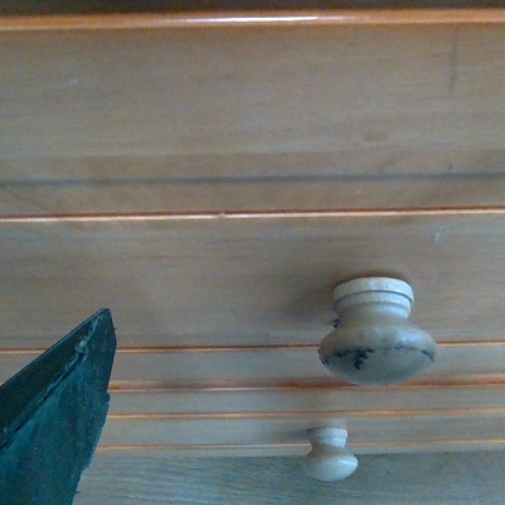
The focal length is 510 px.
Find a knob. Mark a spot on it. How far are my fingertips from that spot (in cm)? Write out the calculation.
Where the fingertips would meet: at (312, 321), depth ≈ 10.0 cm
Knob: at (375, 347), depth ≈ 10.1 cm
Forward = object depth - fingertip depth = 10.1 - 10.0 = 0.1 cm
Right of the fingertips ≈ 1.3 cm
Down from the fingertips ≈ 0.5 cm
Total distance = sqrt(forward^2 + right^2 + down^2) = sqrt(0.1^2 + 1.3^2 + 0.5^2) = 1.4 cm
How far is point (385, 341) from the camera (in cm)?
10.1
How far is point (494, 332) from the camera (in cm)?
14.0
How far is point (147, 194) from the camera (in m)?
0.088
